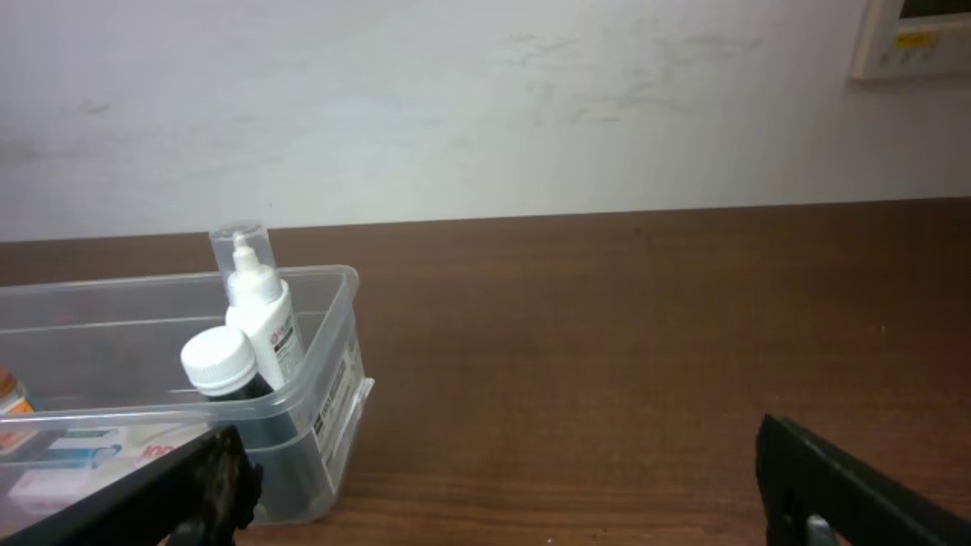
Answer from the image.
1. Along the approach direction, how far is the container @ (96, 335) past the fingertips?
The forward offset of the container @ (96, 335) from the gripper's fingertips along the gripper's pointing direction is 227 mm.
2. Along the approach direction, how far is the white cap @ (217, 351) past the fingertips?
The forward offset of the white cap @ (217, 351) from the gripper's fingertips along the gripper's pointing direction is 124 mm.
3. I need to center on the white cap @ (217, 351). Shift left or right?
Measured against the claw, the white cap @ (217, 351) lies left.
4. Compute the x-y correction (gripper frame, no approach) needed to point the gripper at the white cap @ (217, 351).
To center the white cap @ (217, 351) on the tool axis, the gripper moves 126 mm left and 60 mm down.
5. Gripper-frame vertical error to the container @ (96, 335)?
The up/down move of the end effector in its own frame that lines it up with the container @ (96, 335) is 117 mm down.
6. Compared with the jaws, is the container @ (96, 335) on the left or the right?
The side of the gripper that the container @ (96, 335) is on is the left.
